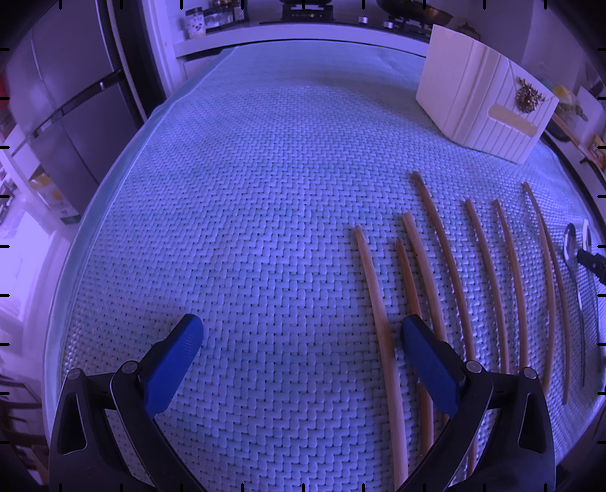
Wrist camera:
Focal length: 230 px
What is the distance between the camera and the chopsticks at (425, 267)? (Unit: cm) ~12.4 cm.
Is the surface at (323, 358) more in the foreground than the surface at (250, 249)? Yes.
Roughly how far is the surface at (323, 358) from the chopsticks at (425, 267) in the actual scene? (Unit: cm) ~7.7 cm.
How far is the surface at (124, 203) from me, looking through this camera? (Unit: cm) ~15.6 cm.
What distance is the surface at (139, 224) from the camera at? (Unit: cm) ~14.5 cm.
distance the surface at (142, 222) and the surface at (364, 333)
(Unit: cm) ~16.7 cm.
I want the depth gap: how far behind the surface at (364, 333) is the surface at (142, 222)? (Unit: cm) ~3.6 cm.
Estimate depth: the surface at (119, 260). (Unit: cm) ~12.9 cm.
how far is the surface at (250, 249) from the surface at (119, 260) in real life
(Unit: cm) ~10.0 cm.
